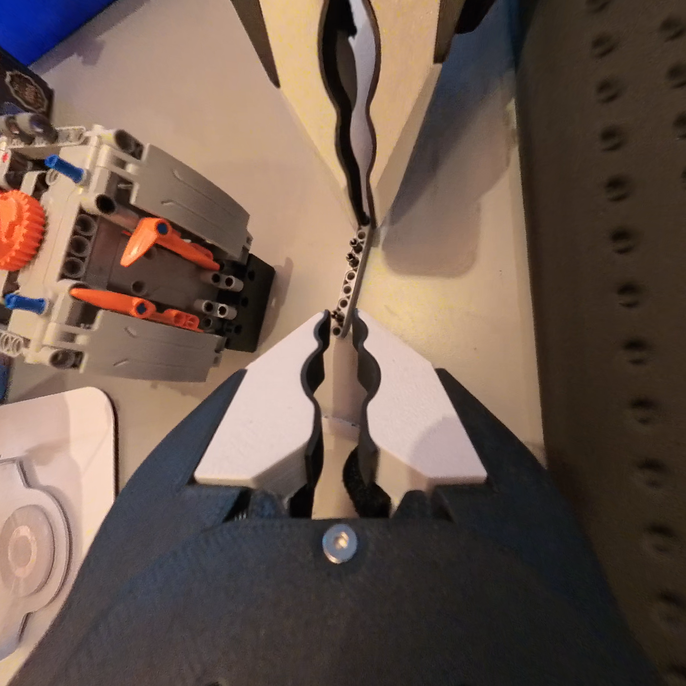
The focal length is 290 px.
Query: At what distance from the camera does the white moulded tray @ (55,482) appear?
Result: 22.4 cm
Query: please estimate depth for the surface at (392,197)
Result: 13.6 cm
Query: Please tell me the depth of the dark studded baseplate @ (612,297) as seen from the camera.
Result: 11.3 cm
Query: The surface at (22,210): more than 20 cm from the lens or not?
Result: no
